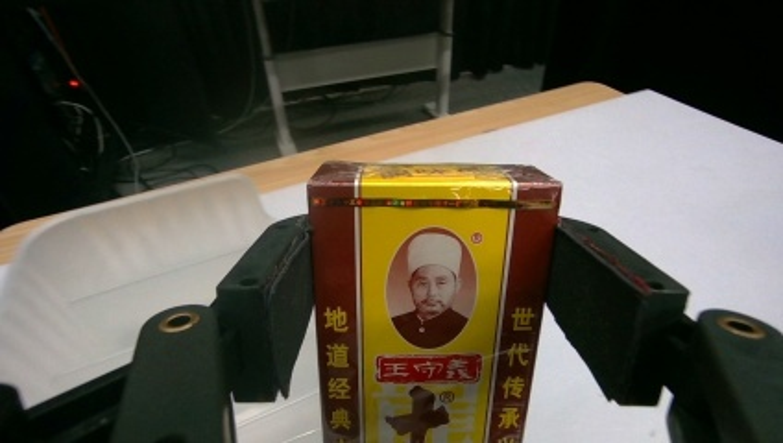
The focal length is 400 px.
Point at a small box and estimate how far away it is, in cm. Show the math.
Location: (433, 233)
Endpoints: (316, 302), (542, 302)
Apparent size = 542 - 316 = 226 px
Physical size ≈ 5.3 cm
Depth = focal length × physical size / apparent size = 400 × 5.3 / 226 = 9.4 cm
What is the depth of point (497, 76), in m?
2.217
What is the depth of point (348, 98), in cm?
193.8
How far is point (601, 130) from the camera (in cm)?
47.3
